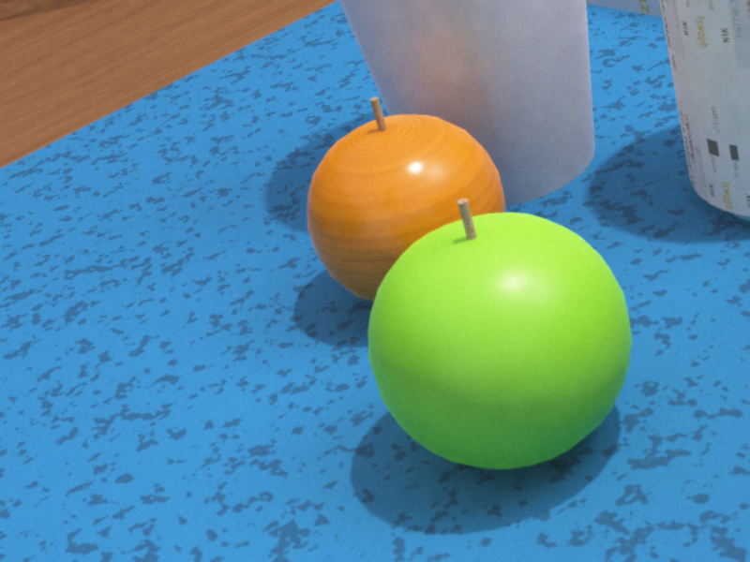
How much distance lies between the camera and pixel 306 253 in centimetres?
49.6

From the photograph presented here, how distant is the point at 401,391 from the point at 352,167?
95 mm

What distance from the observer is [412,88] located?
18.36 inches

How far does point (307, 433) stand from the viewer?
40.5cm

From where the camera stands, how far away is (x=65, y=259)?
1.773ft

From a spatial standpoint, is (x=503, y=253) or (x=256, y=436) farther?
(x=256, y=436)

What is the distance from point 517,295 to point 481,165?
9.9 cm

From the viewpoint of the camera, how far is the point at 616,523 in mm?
342

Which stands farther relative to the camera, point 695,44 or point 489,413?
point 695,44

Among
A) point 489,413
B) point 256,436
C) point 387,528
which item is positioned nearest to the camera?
point 489,413

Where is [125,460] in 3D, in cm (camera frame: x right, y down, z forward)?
(-7.1, 5.1, 41.7)

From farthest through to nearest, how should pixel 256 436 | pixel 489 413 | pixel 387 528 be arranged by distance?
pixel 256 436
pixel 387 528
pixel 489 413

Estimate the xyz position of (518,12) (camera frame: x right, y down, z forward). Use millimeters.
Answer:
(44, -82, 446)

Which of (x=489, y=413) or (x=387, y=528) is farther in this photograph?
(x=387, y=528)

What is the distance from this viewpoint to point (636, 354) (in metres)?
0.40

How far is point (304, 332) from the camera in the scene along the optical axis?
45.2 centimetres

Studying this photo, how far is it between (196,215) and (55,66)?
236.9 cm

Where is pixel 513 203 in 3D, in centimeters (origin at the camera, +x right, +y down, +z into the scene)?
(4.6, -2.6, 48.6)

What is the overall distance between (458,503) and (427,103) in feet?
0.50

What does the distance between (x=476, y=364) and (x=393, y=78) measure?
0.528 ft

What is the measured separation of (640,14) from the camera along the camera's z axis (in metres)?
0.60

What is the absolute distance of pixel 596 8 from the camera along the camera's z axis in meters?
0.61

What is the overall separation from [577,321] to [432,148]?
10.0 cm
